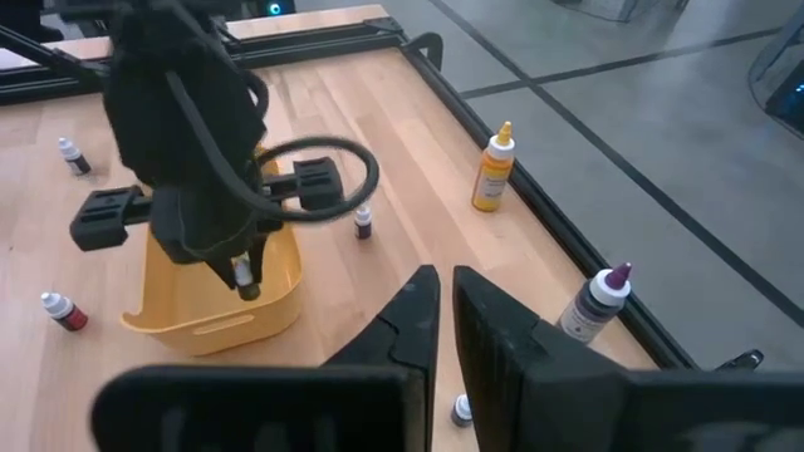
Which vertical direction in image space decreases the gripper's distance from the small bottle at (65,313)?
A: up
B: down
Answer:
B
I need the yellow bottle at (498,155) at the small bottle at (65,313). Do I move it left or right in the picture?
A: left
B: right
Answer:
A
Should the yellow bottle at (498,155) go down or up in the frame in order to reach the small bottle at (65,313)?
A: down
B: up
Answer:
A
